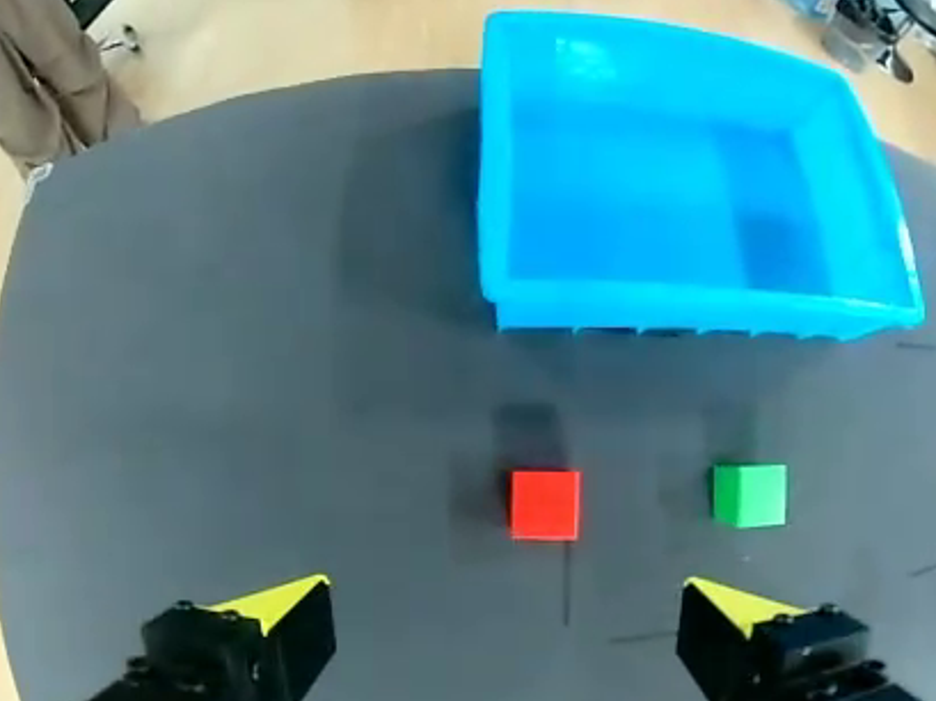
The real-world width of the red cube at (541,495) is close to 1.1 inches.
A string stretched from the blue plastic box at (683,179) to the red cube at (541,495) would measure 7.9 inches.
From the lens, the red cube at (541,495) is about 8.1 inches away.
Looking at the green cube at (749,491) and the blue plastic box at (683,179), what sits nearer the lens is the green cube.
